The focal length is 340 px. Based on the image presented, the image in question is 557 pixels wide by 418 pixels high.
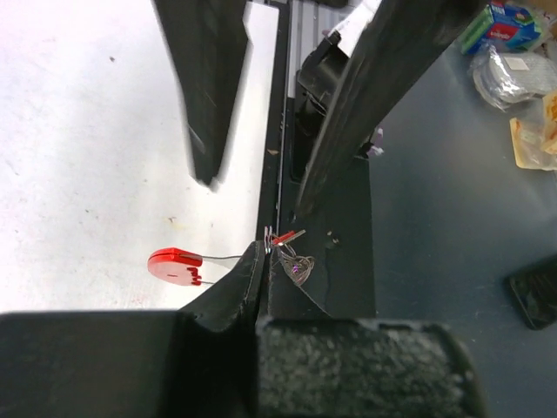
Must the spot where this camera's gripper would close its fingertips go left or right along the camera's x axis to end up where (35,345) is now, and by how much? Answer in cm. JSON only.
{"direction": "left", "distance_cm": 1.8}

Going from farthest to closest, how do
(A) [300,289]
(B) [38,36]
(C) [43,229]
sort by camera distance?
(B) [38,36] > (C) [43,229] > (A) [300,289]

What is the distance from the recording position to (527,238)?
55.0 cm

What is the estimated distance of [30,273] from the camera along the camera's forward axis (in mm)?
365

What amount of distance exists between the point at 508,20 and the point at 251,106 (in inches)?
20.11

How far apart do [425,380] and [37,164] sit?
0.489m

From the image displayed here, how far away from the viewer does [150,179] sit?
0.435 metres

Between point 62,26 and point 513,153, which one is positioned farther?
point 513,153

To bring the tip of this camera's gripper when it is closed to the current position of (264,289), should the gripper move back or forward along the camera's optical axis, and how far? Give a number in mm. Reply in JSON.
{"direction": "back", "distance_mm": 55}

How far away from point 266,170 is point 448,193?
0.296m

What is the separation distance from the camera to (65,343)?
0.105 feet

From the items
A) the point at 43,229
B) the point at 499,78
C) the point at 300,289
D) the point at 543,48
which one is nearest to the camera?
the point at 300,289

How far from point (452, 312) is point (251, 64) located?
18.64 inches

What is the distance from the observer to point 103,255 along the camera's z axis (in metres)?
0.389

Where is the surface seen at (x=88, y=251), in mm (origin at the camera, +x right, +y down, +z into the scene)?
(-215, 44, 387)

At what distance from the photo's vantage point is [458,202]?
21.37 inches

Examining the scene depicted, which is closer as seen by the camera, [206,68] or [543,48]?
[206,68]

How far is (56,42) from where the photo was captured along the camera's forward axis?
0.473m

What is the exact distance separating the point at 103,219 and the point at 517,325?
1.903ft

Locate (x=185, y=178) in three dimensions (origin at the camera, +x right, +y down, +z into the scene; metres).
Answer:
(-0.119, -0.045, 0.447)

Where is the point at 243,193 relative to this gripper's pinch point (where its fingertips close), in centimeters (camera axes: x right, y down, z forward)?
(-4.0, -4.3, 30.9)

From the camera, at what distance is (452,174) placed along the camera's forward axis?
561mm

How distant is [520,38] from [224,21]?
771 millimetres

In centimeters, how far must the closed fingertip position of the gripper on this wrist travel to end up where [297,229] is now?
31.2

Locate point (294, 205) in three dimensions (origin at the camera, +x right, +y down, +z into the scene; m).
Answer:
(0.025, -0.010, 0.472)

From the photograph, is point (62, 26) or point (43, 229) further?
point (62, 26)

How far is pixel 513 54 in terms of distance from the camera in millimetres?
620
